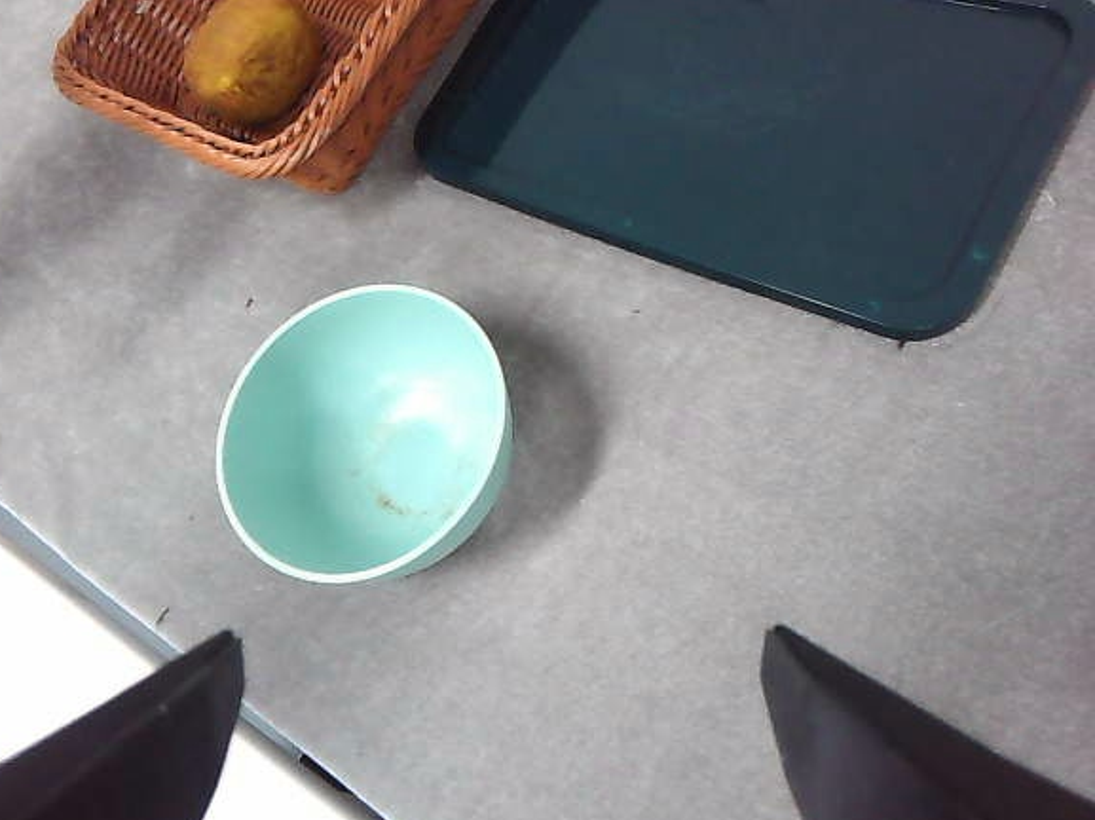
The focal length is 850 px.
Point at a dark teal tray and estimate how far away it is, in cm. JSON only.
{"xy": [835, 158], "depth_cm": 35.4}
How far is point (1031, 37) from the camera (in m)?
0.345
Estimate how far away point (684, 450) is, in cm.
33.6
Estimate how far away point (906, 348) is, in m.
0.323
